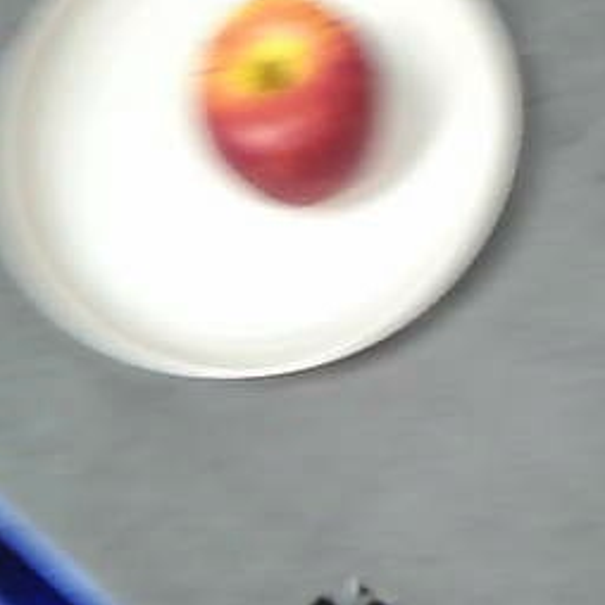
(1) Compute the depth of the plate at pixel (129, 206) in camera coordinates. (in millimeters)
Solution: 435 mm.
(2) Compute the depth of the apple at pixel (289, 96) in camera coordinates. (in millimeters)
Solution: 378 mm.
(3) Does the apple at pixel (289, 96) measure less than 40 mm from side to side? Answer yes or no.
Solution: No.
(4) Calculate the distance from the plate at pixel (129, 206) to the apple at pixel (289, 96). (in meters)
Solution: 0.093 m.
